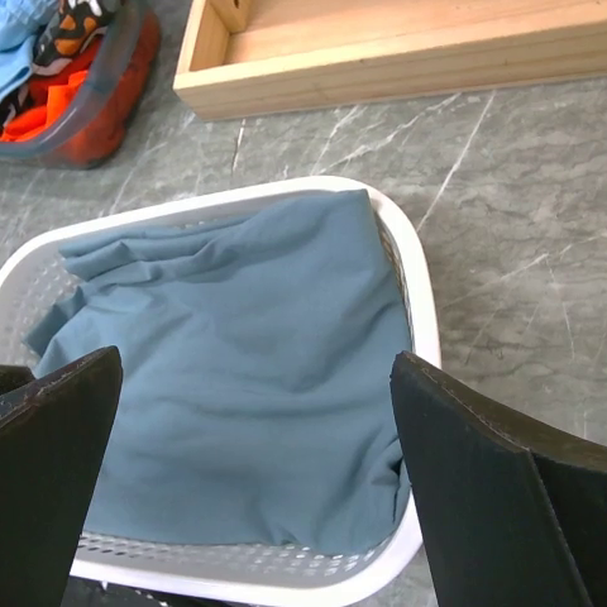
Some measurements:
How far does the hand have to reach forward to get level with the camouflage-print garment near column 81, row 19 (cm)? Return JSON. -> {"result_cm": 38.2}
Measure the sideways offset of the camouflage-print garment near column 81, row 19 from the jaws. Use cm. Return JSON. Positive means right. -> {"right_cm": -16.3}
